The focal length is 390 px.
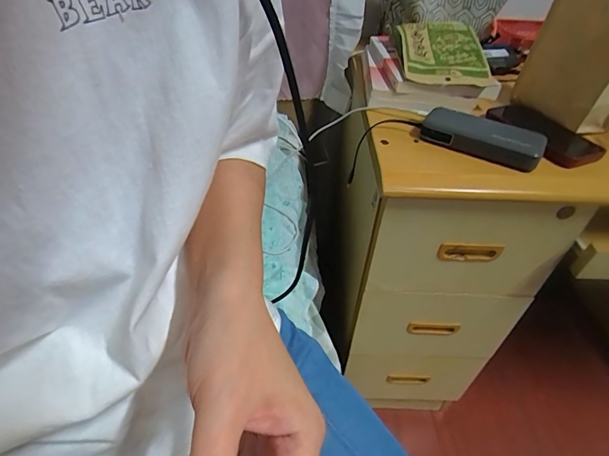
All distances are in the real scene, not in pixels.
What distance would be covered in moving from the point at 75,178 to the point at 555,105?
734mm

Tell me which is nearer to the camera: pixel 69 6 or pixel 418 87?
pixel 69 6

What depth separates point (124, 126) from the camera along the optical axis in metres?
0.204

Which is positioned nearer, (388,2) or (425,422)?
(388,2)

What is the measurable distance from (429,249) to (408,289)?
92 millimetres

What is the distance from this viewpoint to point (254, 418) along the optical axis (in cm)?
17.7

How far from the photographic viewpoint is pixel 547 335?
1192 mm

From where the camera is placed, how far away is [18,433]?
22.3cm

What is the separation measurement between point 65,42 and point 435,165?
483 mm

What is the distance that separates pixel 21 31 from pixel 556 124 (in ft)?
2.257

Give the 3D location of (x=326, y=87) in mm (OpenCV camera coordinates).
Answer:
(52, -336, 918)

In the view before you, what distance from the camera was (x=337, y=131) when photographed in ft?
3.490

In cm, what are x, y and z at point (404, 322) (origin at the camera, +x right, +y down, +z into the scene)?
(20.4, 19.3, 78.3)

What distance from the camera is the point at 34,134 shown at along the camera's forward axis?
6.68 inches

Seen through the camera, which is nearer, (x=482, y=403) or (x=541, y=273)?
(x=541, y=273)

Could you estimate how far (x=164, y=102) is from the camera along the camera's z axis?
206 mm

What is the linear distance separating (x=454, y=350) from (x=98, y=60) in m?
0.870

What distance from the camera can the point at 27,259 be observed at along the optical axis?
190mm

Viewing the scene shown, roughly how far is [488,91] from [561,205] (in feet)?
0.832

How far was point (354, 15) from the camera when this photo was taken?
832mm

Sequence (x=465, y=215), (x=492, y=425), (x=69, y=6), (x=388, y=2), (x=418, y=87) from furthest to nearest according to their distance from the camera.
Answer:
(x=492, y=425) → (x=388, y=2) → (x=418, y=87) → (x=465, y=215) → (x=69, y=6)

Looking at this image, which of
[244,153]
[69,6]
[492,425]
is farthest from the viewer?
[492,425]

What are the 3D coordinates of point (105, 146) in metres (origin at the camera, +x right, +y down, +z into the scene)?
(-0.103, -0.042, 0.200)
